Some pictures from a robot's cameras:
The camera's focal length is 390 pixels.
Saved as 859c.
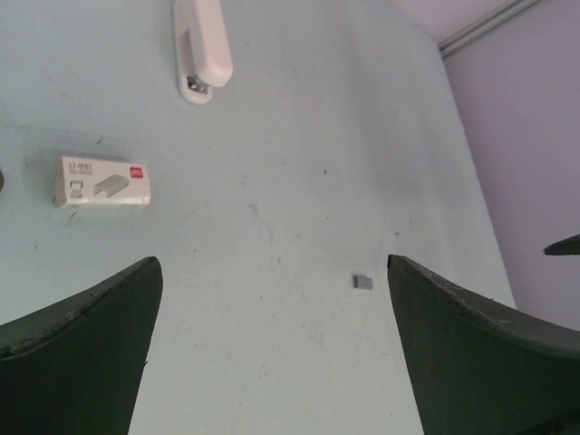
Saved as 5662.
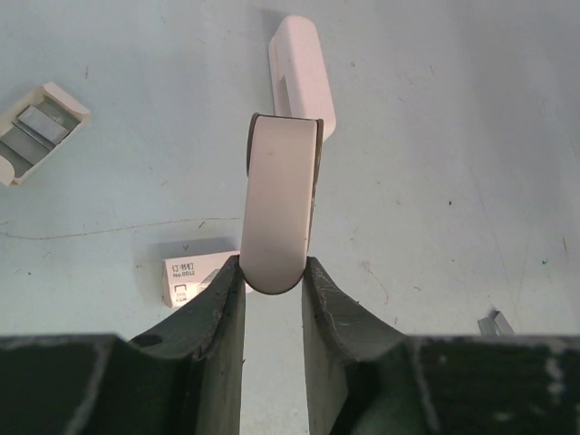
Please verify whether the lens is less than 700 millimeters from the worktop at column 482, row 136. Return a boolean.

True

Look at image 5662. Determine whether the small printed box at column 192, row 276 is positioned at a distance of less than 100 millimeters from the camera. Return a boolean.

False

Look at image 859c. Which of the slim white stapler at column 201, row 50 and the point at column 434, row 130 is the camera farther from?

The more distant is the point at column 434, row 130.

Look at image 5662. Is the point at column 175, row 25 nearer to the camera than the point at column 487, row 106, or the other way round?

The closer one is the point at column 175, row 25.

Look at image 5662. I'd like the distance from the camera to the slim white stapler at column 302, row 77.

Roughly 280 millimeters.

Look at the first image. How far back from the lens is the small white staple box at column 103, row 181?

It's 241 millimeters away.

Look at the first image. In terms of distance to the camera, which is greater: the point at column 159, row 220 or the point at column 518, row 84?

the point at column 518, row 84

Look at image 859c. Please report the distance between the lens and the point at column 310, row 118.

About 451 millimeters.

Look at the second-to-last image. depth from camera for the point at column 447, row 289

Estimated at 105 millimeters.

